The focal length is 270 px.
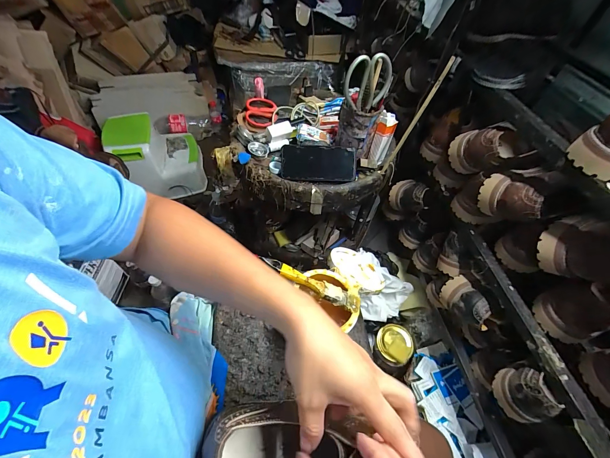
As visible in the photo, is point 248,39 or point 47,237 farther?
point 248,39

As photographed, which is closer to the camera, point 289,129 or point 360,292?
point 360,292

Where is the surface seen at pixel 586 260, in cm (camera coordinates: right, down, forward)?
(40.8, 4.6, 39.8)

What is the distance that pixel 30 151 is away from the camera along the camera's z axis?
0.208 metres

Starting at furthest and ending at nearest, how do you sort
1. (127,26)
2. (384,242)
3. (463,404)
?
(127,26)
(384,242)
(463,404)

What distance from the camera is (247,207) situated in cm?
82.3

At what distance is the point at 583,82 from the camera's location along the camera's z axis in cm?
60.3

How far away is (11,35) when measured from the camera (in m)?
0.980

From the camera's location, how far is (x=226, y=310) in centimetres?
43.5

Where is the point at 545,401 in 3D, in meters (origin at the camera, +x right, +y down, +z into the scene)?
(0.371, 0.266, 0.424)

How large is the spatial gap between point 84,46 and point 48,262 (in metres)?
1.483

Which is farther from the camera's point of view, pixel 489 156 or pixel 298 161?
pixel 298 161

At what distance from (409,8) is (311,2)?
574mm

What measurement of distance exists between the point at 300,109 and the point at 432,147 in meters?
0.351

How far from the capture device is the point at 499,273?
1.724ft

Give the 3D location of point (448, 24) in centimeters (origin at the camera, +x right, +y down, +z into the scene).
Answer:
(28.1, -40.1, 53.7)

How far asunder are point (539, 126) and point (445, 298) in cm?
37.4

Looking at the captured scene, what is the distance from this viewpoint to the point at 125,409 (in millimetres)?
221

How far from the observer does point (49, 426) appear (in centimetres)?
15.7

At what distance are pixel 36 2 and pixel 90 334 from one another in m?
1.539

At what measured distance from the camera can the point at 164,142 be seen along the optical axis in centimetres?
125.2

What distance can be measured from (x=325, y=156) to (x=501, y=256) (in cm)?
40.8

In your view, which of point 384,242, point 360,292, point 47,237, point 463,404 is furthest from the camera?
point 384,242
